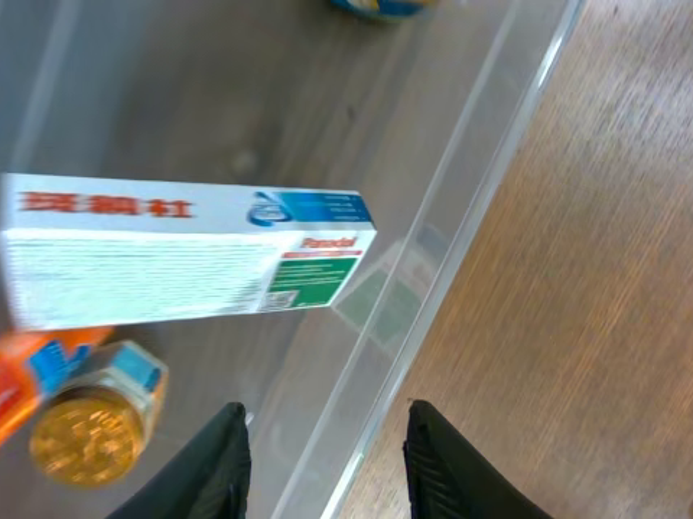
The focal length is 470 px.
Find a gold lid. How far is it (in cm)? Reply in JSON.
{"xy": [85, 441], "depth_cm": 17.2}
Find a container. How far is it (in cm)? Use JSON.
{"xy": [267, 92], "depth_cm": 20.8}
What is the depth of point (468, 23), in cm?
21.4
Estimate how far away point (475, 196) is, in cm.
23.4
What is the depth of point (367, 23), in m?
0.207
